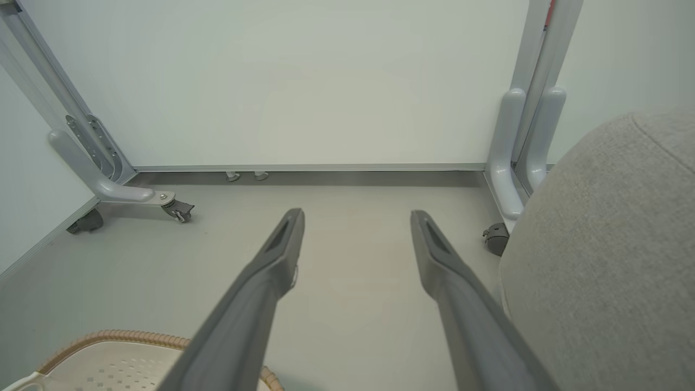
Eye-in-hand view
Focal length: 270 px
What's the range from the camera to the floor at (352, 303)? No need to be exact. 44 cm.
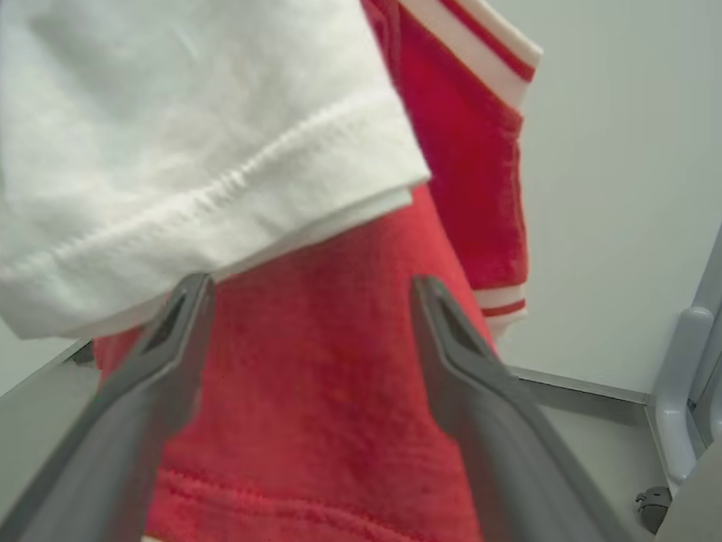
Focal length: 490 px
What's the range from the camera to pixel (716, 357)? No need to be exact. 73 cm.
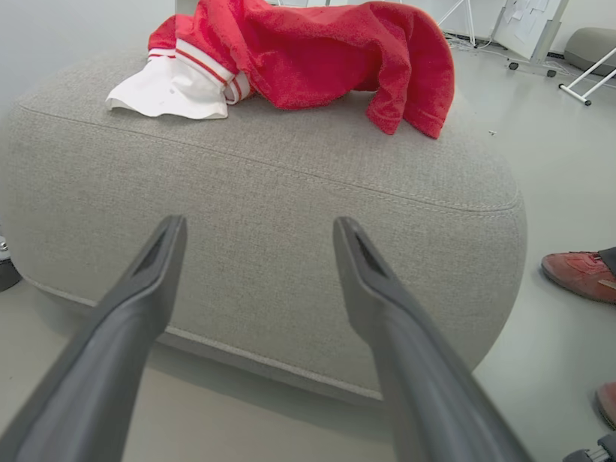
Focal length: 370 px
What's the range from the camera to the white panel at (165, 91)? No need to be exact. 32 cm.
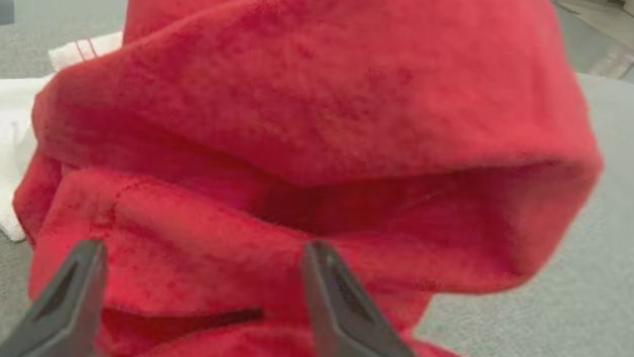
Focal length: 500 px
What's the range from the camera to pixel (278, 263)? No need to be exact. 11 cm.
